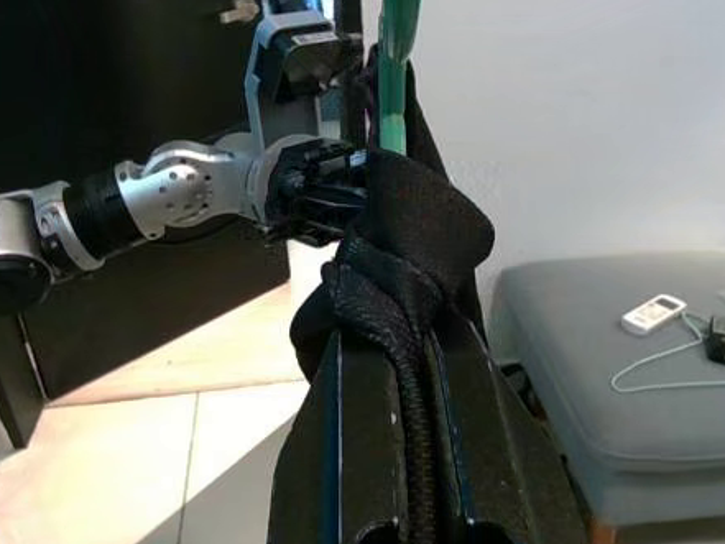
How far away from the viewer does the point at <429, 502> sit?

6.9 centimeters

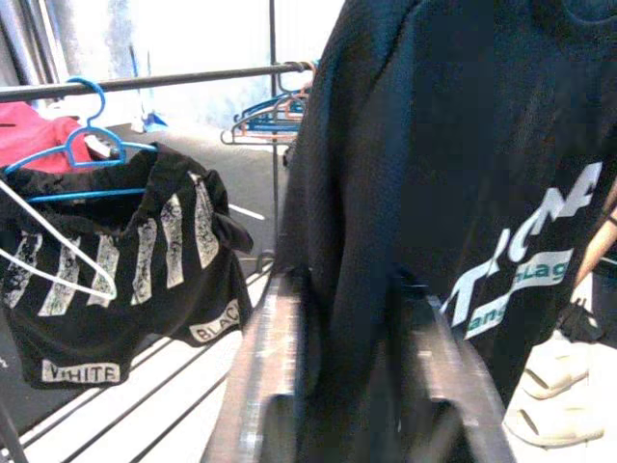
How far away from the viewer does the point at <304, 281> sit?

8.3 centimeters

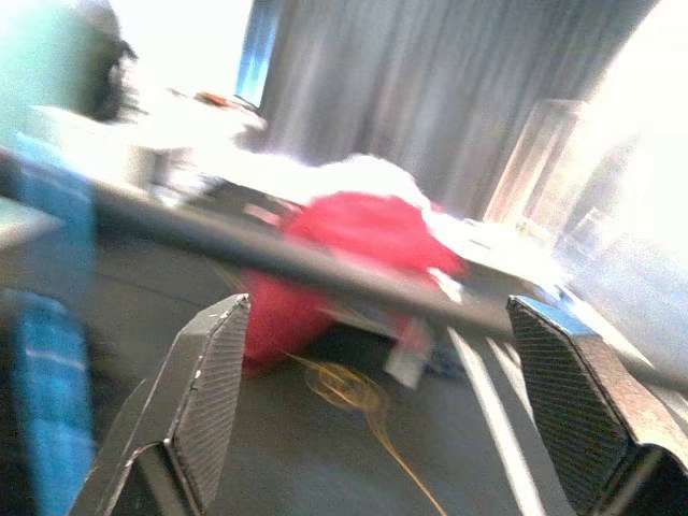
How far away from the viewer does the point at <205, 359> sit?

8.0 centimeters

